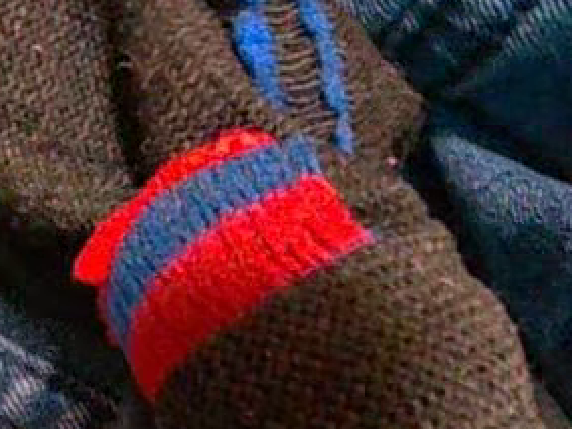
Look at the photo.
Prompt: How far does the camera sit from pixel (47, 107)? [cm] Digits only.
Response: 7.7

Prompt: How far does pixel (47, 107) sit from pixel (460, 282)? [cm] Digits only.
Response: 4.2

Prompt: How far from the camera would you say pixel (460, 282) is? [cm] Digits only.
Response: 5.8

Prompt: Can you estimate how far pixel (369, 139) is from pixel (162, 224)? [cm] Digits only.
Response: 2.8

Prompt: which of pixel (162, 224) and pixel (369, 139) does the camera see from farther away
Response: pixel (369, 139)

Prompt: What distance is pixel (55, 278) from the camera at? [cm] Digits only.
Response: 7.9

Prompt: What's the camera depth reading for pixel (289, 103)? [cm] Digits only.
Response: 7.7

